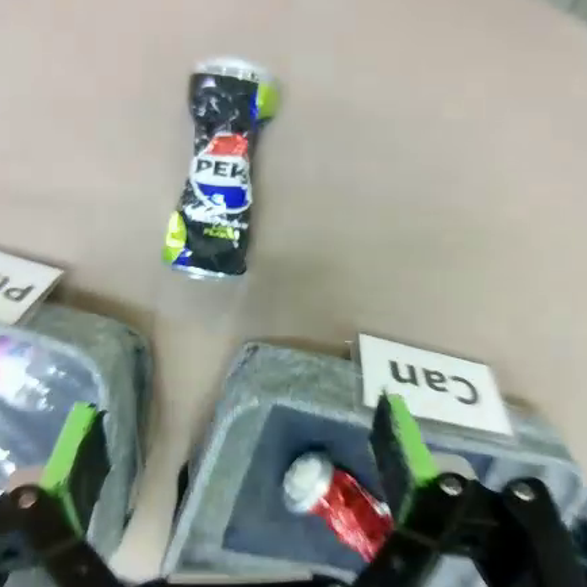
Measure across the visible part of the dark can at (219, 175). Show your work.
True size ~ 13.0 cm
Edges: (204, 278), (238, 59)
Apparent size = sqrt((238 - 204)**2 + (278 - 59)**2) = 222 px
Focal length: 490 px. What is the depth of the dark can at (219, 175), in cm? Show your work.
Depth = focal length * true size / apparent size = 490 * 13.0 / 222 = 28.7 cm
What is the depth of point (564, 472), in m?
0.286
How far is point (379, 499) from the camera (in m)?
0.359
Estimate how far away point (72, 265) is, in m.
0.347
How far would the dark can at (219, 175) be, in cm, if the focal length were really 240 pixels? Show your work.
Depth = focal length * true size / apparent size = 240 * 13.0 / 222 = 14.1 cm
